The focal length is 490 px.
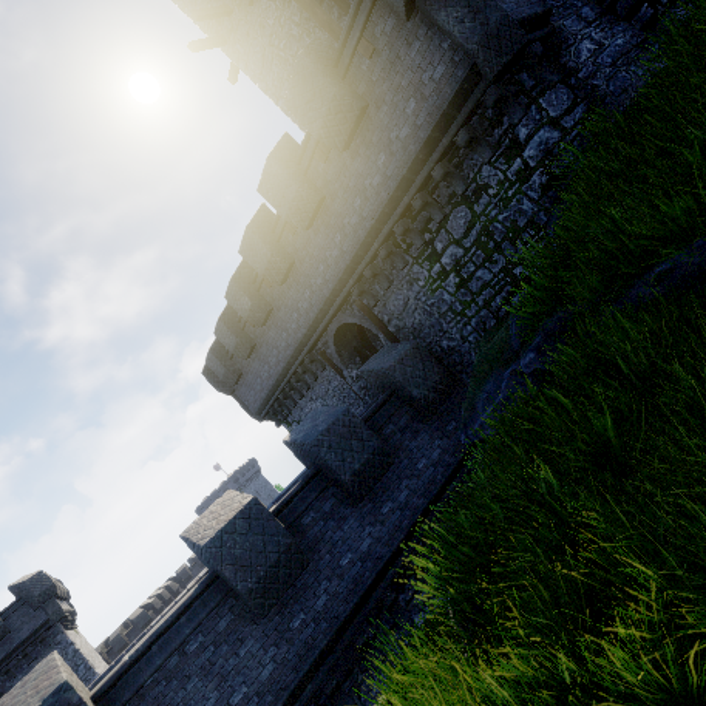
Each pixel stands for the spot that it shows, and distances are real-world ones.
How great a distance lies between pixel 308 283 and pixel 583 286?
1044 centimetres

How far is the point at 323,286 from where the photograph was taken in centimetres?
1533

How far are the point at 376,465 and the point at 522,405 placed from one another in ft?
20.7

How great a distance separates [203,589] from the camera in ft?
32.8

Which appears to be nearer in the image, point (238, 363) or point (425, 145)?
point (425, 145)

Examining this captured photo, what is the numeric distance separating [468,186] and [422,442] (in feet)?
21.5

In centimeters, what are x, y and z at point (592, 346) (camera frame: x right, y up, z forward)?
(290, 9, 588)

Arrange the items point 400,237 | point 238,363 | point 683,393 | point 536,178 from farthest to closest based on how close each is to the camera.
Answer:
point 238,363, point 400,237, point 536,178, point 683,393

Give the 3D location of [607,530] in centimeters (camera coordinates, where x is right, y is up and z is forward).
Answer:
(216, -149, 422)

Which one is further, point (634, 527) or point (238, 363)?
point (238, 363)

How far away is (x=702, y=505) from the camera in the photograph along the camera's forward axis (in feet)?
12.7

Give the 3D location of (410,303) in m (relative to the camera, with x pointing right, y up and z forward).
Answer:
(1.65, 1.45, 13.97)

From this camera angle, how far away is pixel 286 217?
13747 mm

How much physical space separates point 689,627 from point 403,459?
916cm

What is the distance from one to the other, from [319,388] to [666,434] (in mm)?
16267

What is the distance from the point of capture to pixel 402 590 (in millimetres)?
11810

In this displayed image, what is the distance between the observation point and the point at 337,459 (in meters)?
11.5

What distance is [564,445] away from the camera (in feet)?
16.7

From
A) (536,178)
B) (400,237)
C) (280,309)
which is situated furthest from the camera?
(280,309)

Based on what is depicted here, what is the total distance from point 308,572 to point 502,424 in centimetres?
652

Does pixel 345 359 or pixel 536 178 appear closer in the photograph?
pixel 536 178

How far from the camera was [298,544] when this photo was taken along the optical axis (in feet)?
34.6

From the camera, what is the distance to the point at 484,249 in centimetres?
1130
